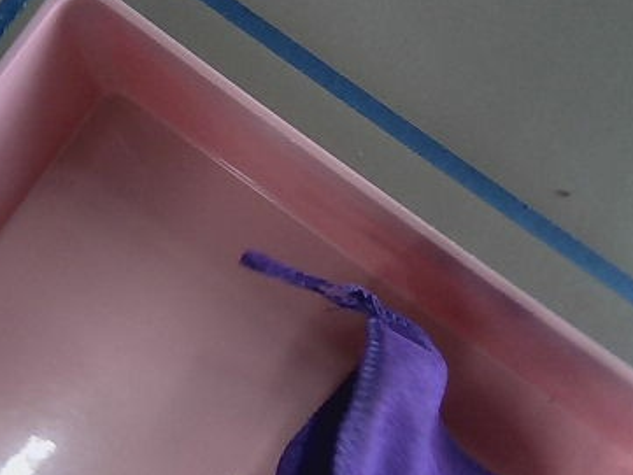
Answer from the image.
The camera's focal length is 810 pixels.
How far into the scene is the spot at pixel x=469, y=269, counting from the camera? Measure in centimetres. Estimated at 28.2 centimetres.
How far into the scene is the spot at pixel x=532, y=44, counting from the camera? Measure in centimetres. Estimated at 39.9 centimetres.
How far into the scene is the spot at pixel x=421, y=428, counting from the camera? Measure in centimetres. Estimated at 28.9 centimetres.
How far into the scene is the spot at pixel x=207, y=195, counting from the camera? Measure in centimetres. Estimated at 36.8 centimetres.
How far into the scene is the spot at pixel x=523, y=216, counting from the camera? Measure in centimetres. Estimated at 39.3 centimetres.
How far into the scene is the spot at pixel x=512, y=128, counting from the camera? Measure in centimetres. Estimated at 39.5 centimetres.
